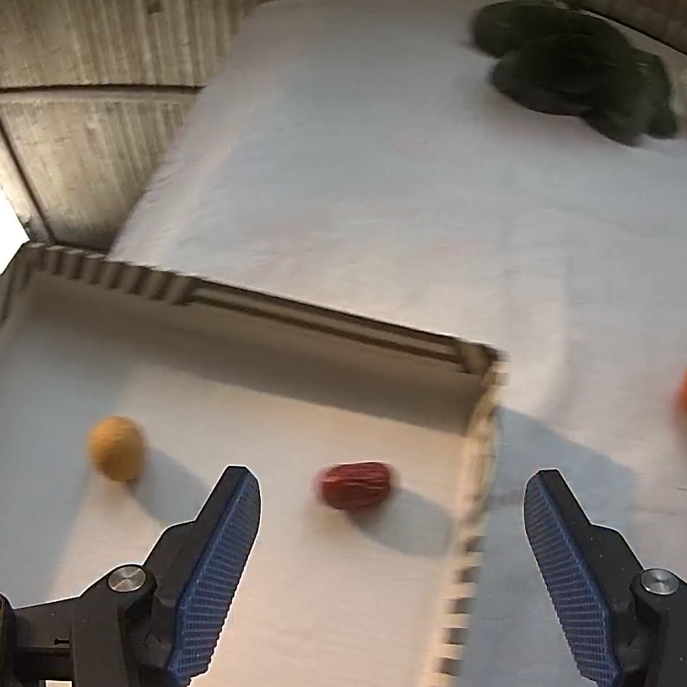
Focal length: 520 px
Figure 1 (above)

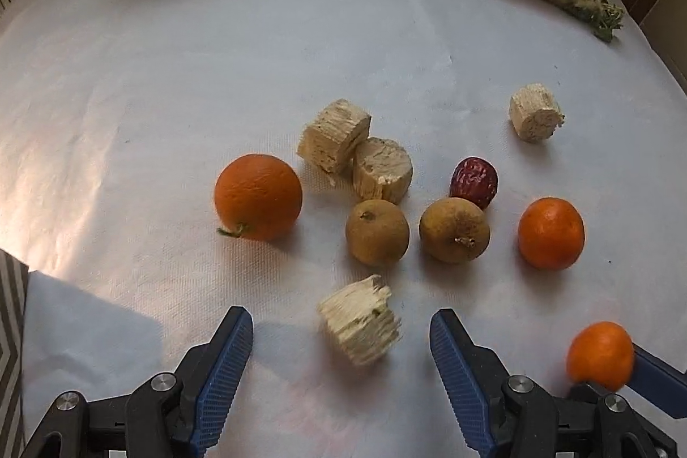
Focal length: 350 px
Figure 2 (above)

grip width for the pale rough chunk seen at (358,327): 2.1 cm.
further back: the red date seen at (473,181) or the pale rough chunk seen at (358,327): The red date.
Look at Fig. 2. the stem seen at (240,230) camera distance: 11.7 cm.
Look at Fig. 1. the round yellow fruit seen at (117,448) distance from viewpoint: 17.1 cm.
